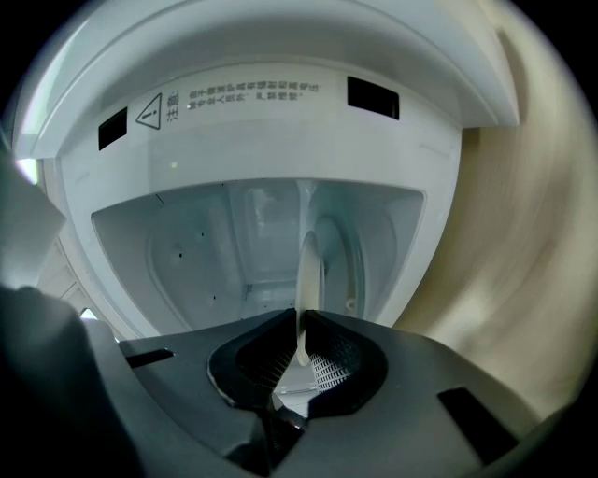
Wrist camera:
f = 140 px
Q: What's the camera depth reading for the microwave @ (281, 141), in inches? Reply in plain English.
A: The microwave @ (281, 141) appears at a camera distance of 2.0 inches.
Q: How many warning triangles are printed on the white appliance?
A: One.
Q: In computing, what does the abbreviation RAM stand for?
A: Random-access memory.
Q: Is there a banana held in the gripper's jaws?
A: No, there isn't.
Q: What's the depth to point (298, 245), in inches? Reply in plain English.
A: From the viewpoint of this photo, point (298, 245) is 13.9 inches away.
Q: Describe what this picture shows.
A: A wide-angle view shows a black-fingered gripper holding a thin, pale object in front of the open cavity of a white appliance that looks like a microwave, with a warning label in Chinese on its front.
